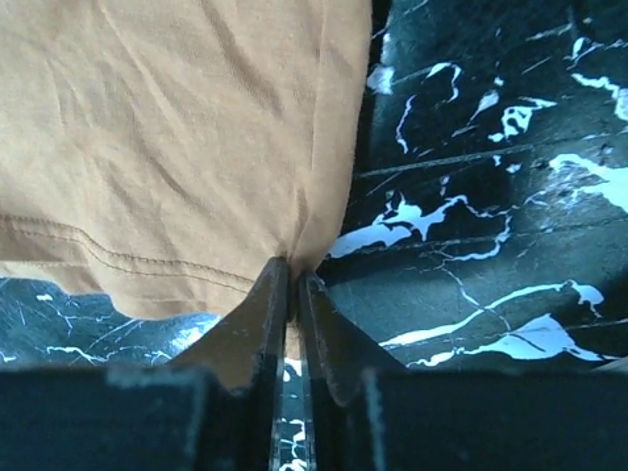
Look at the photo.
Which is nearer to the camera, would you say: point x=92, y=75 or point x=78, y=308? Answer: point x=92, y=75
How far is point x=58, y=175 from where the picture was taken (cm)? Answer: 15.7
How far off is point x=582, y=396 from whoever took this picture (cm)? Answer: 3.4
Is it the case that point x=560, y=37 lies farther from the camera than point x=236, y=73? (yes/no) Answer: no
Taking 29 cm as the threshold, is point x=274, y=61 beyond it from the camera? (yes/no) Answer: no
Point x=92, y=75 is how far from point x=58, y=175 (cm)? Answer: 3.9
